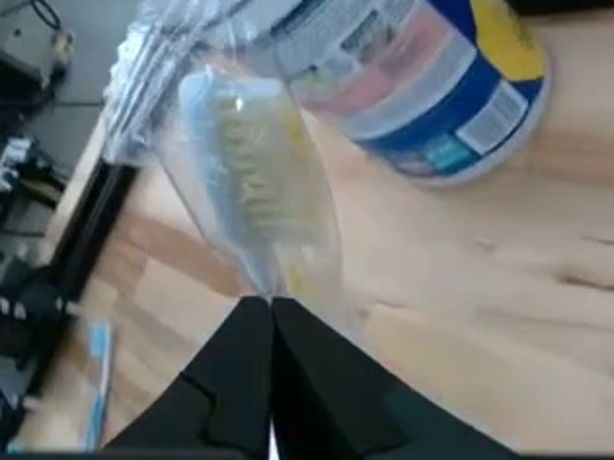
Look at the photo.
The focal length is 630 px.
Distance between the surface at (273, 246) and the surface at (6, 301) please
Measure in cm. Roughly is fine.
Approximately 58 centimeters.
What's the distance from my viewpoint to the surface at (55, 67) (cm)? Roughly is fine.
About 393 centimeters.
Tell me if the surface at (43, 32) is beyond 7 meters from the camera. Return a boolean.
false
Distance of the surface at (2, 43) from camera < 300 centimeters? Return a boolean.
false
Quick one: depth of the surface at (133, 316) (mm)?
564 millimeters.
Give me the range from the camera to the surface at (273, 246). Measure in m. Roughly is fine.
0.14 meters or so.
